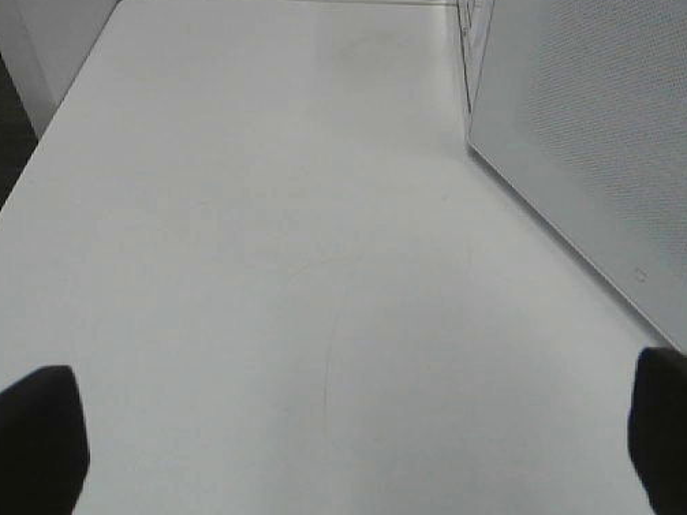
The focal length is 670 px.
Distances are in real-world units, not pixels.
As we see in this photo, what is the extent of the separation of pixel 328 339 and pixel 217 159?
0.196 meters

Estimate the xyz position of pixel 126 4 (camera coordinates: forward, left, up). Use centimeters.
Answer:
(69.7, 22.6, 26.3)

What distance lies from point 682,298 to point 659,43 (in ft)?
0.474

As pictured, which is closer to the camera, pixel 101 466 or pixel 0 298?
pixel 101 466

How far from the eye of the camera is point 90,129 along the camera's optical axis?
56.9cm

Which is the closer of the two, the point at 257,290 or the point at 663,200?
the point at 663,200

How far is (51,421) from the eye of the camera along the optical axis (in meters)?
0.110

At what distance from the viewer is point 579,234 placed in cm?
45.5

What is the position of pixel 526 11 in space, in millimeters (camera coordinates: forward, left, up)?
(420, -116, 156)

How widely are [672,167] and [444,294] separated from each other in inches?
6.43

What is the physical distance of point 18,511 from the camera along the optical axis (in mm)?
102

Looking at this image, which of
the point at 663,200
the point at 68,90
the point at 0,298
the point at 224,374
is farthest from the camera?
the point at 68,90

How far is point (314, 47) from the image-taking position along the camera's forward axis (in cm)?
64.9

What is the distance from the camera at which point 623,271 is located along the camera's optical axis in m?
0.426

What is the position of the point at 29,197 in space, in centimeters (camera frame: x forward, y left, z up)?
(51.7, 23.9, 4.6)

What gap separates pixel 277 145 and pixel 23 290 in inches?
8.60

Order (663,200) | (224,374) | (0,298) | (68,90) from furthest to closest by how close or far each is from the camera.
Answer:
(68,90) → (0,298) → (224,374) → (663,200)

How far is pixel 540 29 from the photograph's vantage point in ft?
1.357

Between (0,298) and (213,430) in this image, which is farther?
(0,298)

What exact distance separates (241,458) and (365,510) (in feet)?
0.244

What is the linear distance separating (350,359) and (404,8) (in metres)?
0.425

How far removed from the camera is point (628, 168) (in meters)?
0.388

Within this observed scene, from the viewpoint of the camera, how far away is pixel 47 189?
0.522 meters
